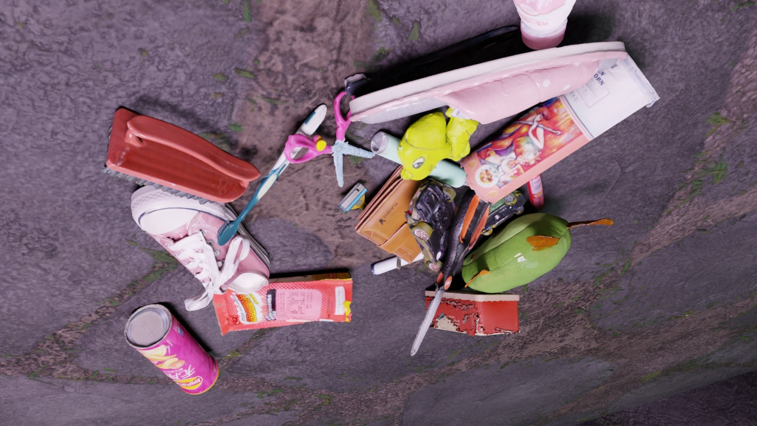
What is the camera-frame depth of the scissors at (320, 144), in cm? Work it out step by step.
Edge pixels: (284, 148), (346, 94)
Actual span across the view ≈ 8.8 cm
Span in pixels = √((346 − 284)² + (148 − 94)²) = 82 px
Focal length ≈ 540 px
Depth = focal length × actual span / span in pixels = 540 × 8.8 / 82 = 58.0 cm
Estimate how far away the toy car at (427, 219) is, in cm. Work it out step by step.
Edge pixels: (447, 185), (427, 266)
Actual span across the view ≈ 10.6 cm
Span in pixels = √((447 − 427)² + (266 − 185)²) = 83 px
Depth = focal length × actual span / span in pixels = 540 × 10.6 / 83 = 69.0 cm
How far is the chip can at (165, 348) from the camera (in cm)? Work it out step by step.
Edge pixels: (134, 311), (210, 388)
Actual span across the view ≈ 17.0 cm
Span in pixels = √((210 − 134)² + (388 − 311)²) = 108 px
Depth = focal length × actual span / span in pixels = 540 × 17.0 / 108 = 85.0 cm
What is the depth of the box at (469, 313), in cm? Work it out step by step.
Edge pixels: (435, 315), (519, 320)
Actual span across the view ≈ 13.9 cm
Span in pixels = √((519 − 435)² + (320 − 315)²) = 84 px
Depth = focal length × actual span / span in pixels = 540 × 13.9 / 84 = 89.4 cm
